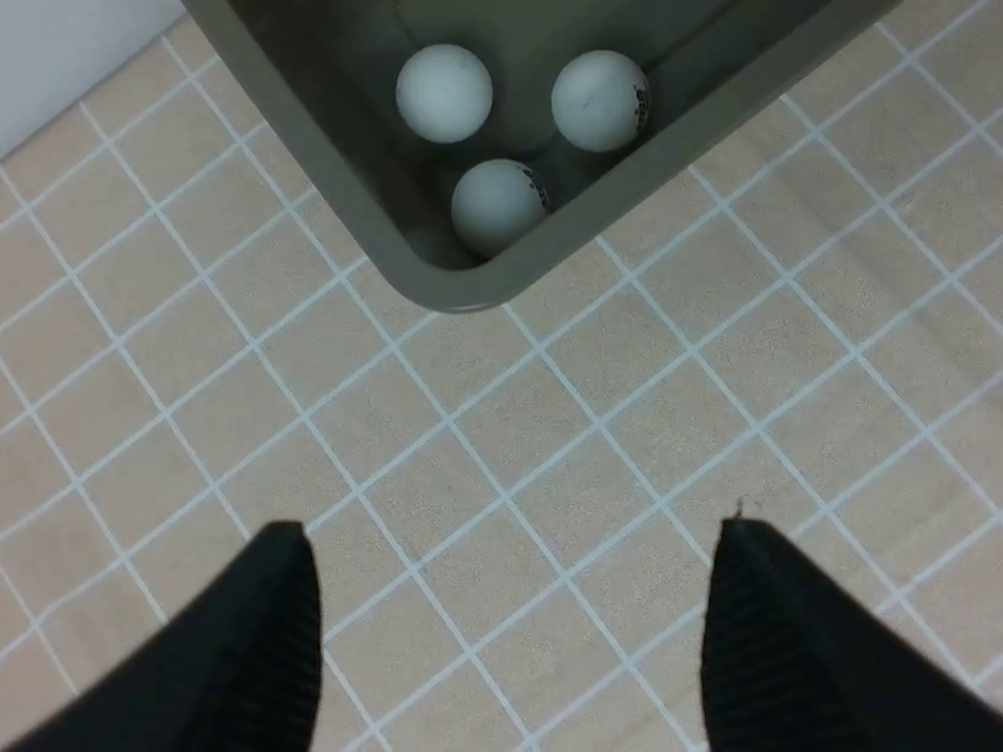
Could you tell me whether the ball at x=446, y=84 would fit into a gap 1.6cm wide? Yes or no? No.
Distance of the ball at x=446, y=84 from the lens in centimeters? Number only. 44.1
